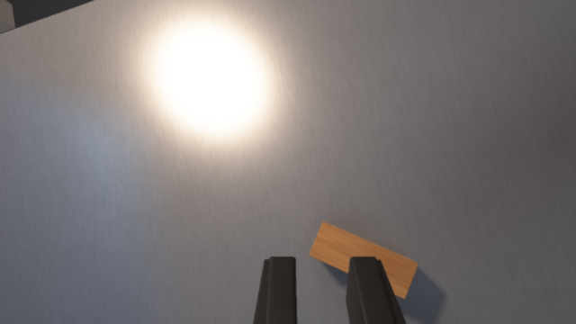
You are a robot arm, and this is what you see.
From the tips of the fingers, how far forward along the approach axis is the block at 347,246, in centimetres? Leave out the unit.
21
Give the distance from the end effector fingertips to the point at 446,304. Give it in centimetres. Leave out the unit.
35
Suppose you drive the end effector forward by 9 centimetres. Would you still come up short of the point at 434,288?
Yes
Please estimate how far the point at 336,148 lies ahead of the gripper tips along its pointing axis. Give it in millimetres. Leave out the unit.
321
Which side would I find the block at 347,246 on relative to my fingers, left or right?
right
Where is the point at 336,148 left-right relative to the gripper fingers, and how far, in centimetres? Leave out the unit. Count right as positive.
5
